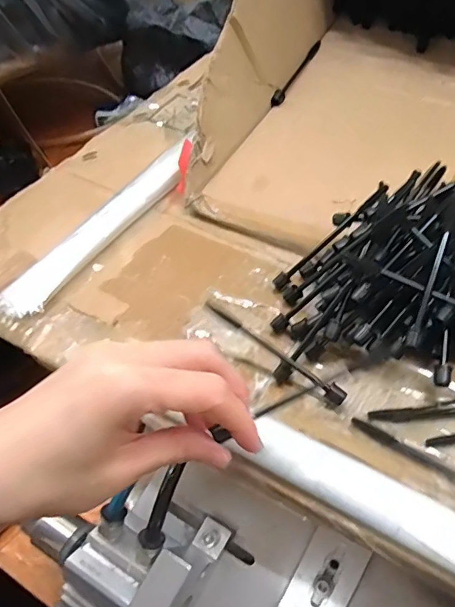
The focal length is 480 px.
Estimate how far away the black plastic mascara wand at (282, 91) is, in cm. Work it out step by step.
Edge pixels: (318, 40), (272, 108)
Real size ≈ 8.0 cm
Apparent size = √((318 − 272)² + (108 − 40)²) = 82 px
Depth = focal length × real size ÷ apparent size = 480 × 8.0 ÷ 82 = 46.8 cm
